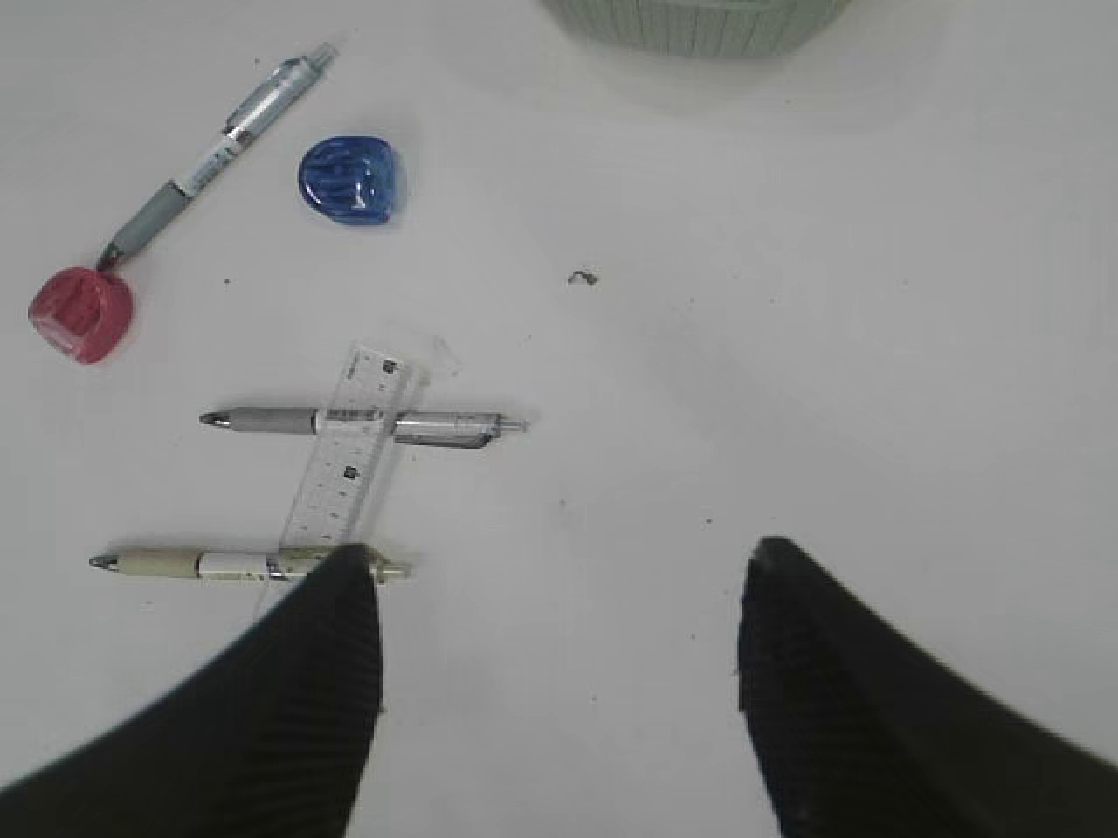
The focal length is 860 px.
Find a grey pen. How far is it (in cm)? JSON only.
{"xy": [297, 74], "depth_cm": 39.4}
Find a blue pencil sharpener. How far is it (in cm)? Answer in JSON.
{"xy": [346, 175], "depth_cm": 38.0}
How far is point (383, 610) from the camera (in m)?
0.392
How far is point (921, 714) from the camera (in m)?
0.076
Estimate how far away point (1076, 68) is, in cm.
36.2
